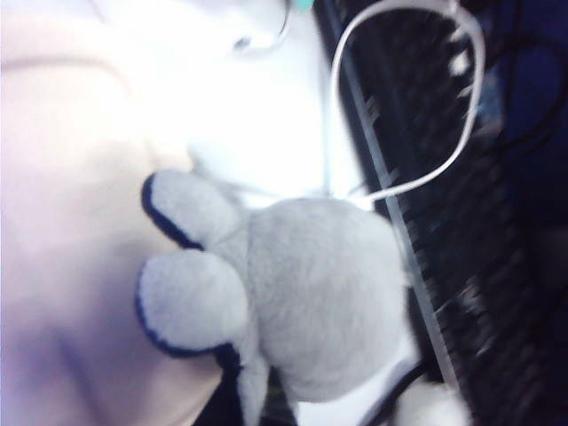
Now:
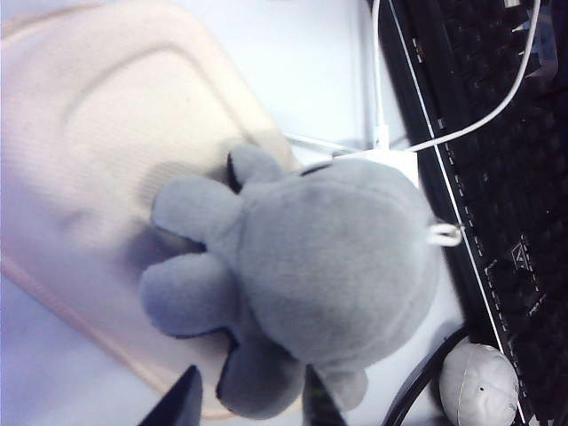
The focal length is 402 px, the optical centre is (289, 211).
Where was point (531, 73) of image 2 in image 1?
[477, 130]
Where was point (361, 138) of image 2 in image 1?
[320, 186]
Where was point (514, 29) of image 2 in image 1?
[458, 95]
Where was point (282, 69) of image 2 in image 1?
[248, 123]
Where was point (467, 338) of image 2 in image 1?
[422, 376]
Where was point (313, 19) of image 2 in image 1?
[278, 80]
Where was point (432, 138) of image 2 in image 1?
[387, 187]
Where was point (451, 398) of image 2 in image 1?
out of view
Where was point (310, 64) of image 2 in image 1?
[274, 119]
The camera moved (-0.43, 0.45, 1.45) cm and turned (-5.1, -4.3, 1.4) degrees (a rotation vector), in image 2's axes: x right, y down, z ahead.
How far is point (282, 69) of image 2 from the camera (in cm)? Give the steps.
In image 1: (248, 123)
Lens distortion: small
Without the rotation = (248, 123) rotated by (5.1, 4.3, -1.4) degrees = (275, 86)
Disparity in y = 86 - 69 = 17 px
Pixels from centre = 86 - 211 = -125 px
Depth = (focal length × move down - pixels from centre × move ahead) / disparity = (402 × 0.45 - (-125) × 1.45) / 17 = (180.9 - (-181.25)) / 17 = 362.15 / 17 = 21.3 cm
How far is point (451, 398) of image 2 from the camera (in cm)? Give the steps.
In image 1: out of view, so can't triangulate
Estimated depth ≈ 27.1 cm
